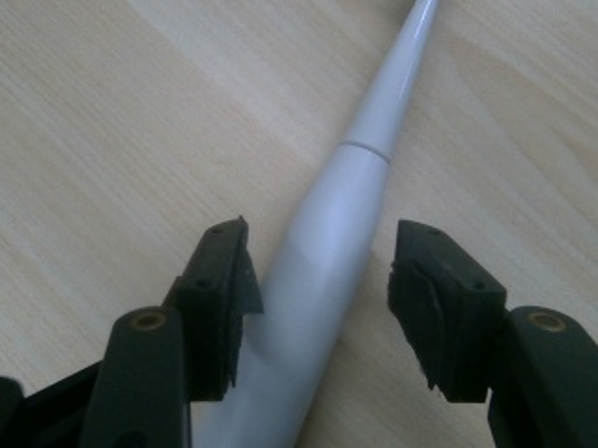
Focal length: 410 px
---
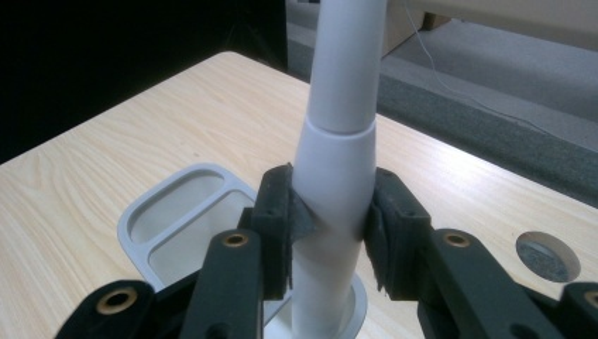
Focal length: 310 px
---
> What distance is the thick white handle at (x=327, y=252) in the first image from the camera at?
11.0 centimetres
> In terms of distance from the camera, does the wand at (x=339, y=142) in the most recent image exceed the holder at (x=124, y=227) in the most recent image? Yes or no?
no
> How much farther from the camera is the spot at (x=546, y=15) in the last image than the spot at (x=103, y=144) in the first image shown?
102.9 centimetres
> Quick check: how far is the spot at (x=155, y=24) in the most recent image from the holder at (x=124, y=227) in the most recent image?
96.7 centimetres
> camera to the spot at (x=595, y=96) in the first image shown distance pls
13.9 centimetres
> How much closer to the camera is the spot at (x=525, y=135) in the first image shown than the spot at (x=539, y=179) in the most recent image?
103.4 centimetres
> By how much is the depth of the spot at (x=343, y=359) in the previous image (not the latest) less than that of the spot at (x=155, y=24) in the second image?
82.1 centimetres
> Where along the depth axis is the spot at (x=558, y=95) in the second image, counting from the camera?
149.7 centimetres
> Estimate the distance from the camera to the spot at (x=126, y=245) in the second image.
17.5 centimetres
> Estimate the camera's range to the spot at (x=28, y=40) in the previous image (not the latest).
13.6 centimetres
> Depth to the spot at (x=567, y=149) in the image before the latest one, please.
13.6 centimetres
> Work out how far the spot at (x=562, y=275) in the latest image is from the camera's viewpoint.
27.3 centimetres
